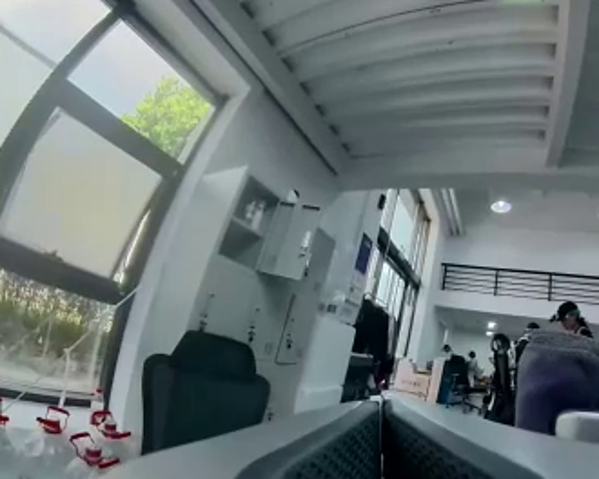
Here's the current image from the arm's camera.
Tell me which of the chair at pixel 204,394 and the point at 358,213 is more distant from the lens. point at 358,213
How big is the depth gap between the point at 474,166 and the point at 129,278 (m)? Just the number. 0.33
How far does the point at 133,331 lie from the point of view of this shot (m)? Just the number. 1.54
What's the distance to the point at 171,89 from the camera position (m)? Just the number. 1.90
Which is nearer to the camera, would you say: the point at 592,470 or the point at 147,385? point at 592,470
